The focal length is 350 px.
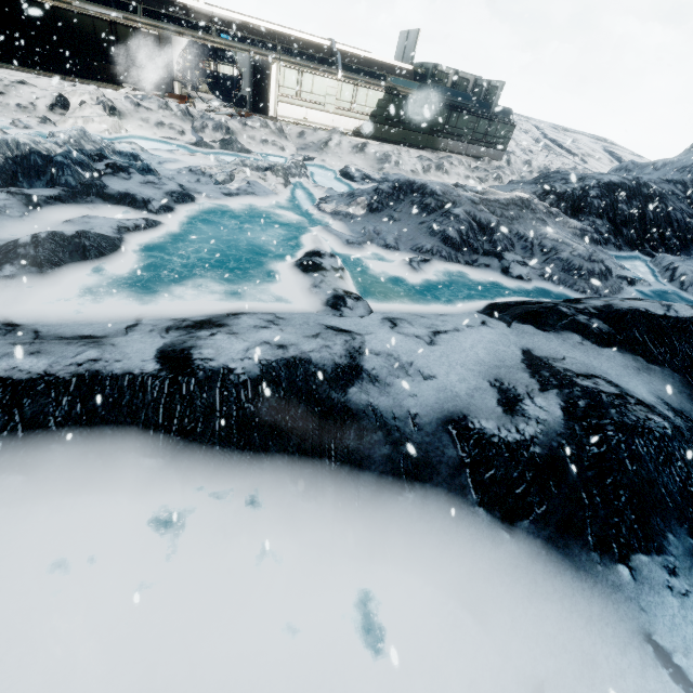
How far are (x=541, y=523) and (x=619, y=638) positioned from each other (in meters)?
1.03

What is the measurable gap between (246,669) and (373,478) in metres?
1.93

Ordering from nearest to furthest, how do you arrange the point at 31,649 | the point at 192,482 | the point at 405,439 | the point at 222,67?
the point at 31,649 < the point at 192,482 < the point at 405,439 < the point at 222,67

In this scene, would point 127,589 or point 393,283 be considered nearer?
point 127,589

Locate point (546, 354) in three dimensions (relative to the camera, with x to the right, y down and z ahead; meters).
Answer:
(3.51, 0.14, 6.09)

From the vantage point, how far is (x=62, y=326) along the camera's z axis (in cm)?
480

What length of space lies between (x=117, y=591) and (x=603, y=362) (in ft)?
24.5

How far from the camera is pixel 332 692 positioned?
2.66 metres

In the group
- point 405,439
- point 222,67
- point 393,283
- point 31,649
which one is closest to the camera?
point 31,649

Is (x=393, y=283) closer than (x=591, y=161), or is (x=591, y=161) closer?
(x=393, y=283)

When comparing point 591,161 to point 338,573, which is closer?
point 338,573

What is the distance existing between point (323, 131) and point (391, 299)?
18.0 m

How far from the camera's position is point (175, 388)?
161 inches

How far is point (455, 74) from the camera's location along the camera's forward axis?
24953mm

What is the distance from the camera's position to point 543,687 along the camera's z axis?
287cm

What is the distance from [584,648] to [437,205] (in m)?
11.1

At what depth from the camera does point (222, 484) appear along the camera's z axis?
364cm

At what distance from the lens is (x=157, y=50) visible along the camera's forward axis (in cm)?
1852

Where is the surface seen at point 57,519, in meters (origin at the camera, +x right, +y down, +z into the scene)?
(-2.65, 1.59, 3.19)

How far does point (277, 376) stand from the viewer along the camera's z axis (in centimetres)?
445

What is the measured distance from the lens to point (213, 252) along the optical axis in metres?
8.32

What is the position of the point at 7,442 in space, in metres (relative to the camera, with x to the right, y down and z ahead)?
(-3.37, 0.95, 3.44)

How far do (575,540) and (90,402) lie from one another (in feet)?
18.0
